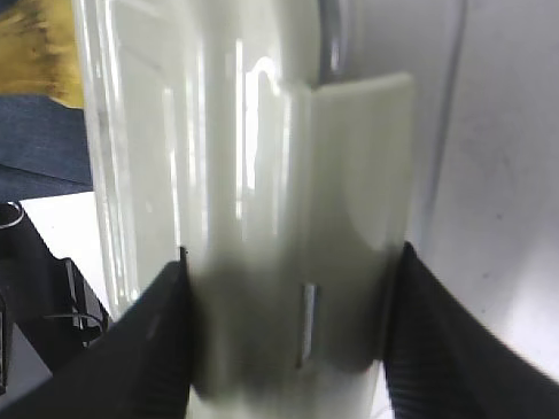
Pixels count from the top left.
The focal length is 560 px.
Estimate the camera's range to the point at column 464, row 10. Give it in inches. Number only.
5.1

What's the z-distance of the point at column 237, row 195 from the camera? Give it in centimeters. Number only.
9.6

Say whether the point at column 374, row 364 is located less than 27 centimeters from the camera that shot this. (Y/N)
Y

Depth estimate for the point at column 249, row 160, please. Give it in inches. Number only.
3.6

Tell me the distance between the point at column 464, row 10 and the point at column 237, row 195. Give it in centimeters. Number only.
7.5

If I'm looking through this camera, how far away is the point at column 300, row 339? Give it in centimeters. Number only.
10.1

